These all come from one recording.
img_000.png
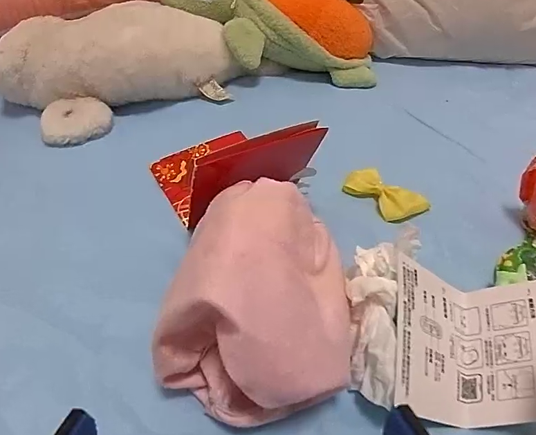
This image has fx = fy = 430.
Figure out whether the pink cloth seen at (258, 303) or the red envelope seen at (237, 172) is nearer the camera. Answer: The pink cloth, it seems.
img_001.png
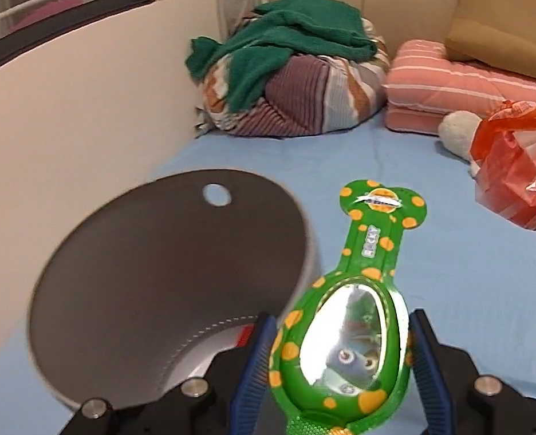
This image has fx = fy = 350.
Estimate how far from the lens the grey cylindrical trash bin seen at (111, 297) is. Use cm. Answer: 31 centimetres or so.
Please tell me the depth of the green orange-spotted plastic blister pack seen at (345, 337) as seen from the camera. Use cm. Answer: Close to 10 centimetres.
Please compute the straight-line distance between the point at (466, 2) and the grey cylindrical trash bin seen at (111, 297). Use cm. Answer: Roughly 107 centimetres.
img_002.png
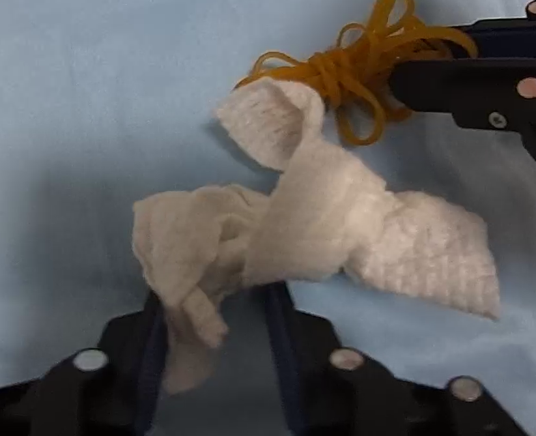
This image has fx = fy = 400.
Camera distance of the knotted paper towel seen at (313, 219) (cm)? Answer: The knotted paper towel seen at (313, 219) sits about 10 centimetres away.
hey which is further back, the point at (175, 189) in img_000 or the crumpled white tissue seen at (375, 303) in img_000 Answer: The point at (175, 189) in img_000.
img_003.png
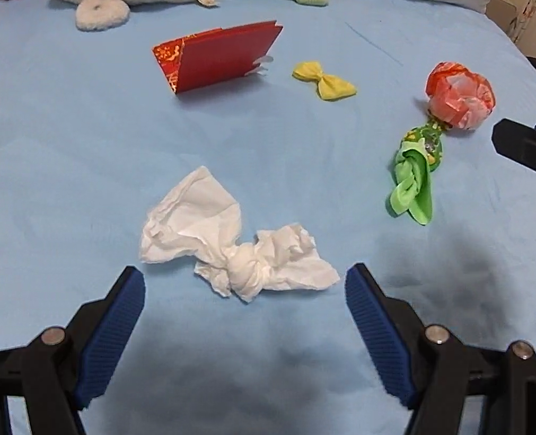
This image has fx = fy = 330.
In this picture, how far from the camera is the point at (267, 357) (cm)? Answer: Depth: 20 centimetres.
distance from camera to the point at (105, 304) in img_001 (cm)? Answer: Roughly 30 centimetres.
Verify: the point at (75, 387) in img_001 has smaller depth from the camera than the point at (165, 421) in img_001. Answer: No.
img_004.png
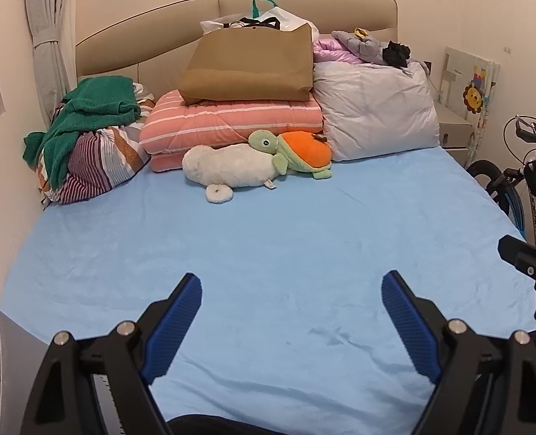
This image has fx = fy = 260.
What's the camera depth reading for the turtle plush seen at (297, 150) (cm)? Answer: I'd say 70 centimetres.
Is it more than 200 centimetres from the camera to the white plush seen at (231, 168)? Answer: No.
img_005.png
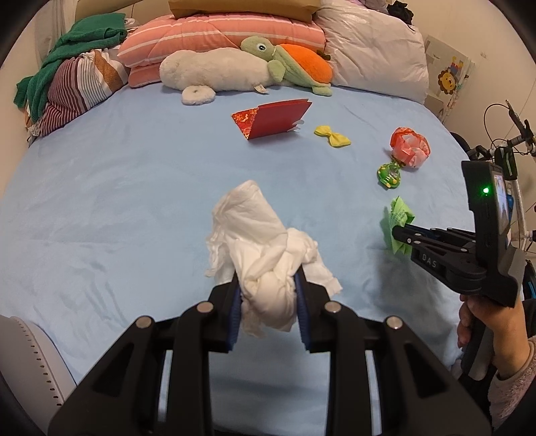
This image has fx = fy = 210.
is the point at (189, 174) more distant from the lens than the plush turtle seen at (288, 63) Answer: No.
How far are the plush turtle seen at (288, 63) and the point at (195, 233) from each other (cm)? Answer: It's about 44 centimetres.
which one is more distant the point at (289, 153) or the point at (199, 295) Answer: That would be the point at (289, 153).
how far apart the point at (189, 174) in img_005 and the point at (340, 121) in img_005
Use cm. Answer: Best guess: 32 centimetres.
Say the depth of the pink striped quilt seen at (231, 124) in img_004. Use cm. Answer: It's 74 centimetres away.
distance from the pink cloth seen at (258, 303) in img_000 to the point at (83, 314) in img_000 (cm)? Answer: 14 centimetres or so.
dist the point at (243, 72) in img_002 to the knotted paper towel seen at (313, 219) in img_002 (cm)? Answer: Around 6 centimetres, point to point.
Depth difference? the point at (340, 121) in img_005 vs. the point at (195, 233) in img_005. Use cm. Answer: by 15 centimetres
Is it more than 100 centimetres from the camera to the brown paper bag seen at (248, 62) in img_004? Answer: No.
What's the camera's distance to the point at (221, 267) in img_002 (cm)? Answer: Maybe 11 centimetres.
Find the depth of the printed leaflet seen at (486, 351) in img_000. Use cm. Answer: About 22 centimetres.
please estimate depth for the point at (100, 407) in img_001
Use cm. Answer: About 7 centimetres.
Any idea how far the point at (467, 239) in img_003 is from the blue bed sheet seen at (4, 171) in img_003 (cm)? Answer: Estimated: 43 centimetres.
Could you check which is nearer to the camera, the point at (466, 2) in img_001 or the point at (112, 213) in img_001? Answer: Looks like the point at (112, 213) in img_001.
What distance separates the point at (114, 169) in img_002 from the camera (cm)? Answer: Close to 12 centimetres.
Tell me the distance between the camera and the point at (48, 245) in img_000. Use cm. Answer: The depth is 29 centimetres.
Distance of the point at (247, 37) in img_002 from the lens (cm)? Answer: About 12 centimetres from the camera.
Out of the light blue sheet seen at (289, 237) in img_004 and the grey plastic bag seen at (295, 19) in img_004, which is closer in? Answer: Pretty sure it's the light blue sheet.
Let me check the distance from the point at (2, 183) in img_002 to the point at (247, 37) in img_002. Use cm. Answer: Around 10 centimetres.
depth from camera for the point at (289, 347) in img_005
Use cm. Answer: It's about 18 centimetres away.
